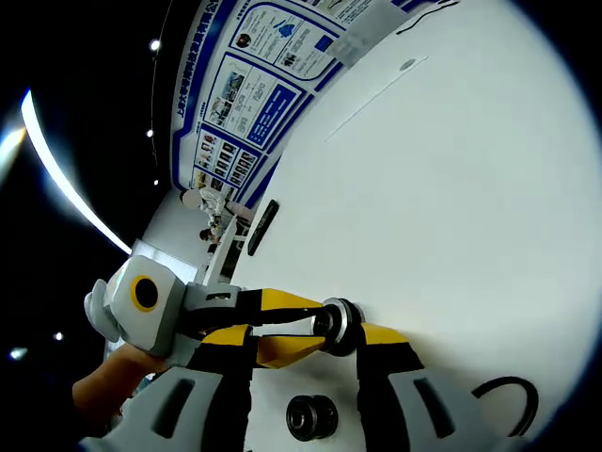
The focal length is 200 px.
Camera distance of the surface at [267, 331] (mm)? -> 251 millimeters.
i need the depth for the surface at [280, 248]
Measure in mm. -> 352 millimeters.
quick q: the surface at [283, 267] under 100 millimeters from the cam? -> No.
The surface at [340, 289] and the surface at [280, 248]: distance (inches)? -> 7.8 inches.
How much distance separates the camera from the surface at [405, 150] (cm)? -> 16.9 centimeters.
